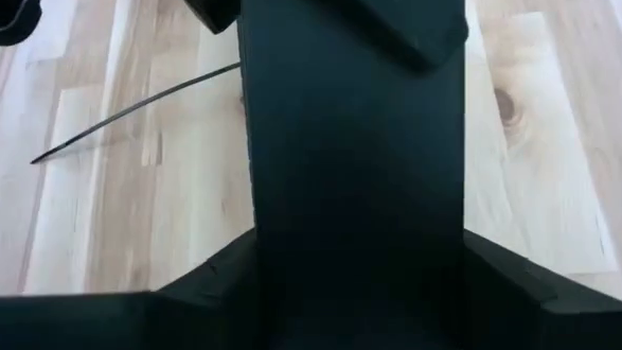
What depth does the camera see pixel (172, 32) at in cm?
=> 29.5
Not the pixel distance, the real one: how far is pixel (172, 32) from pixel (583, 21) in cm?
=> 31.4
17 cm — is pixel (159, 16) closer than that to the camera?
=> no
I want to know how far pixel (159, 16) is from pixel (268, 312). [cm]
=> 30.6
Find the depth of pixel (157, 178). [cm]
=> 26.0
I need to know: is pixel (583, 21) nearer the camera than pixel (268, 312) is?
=> no
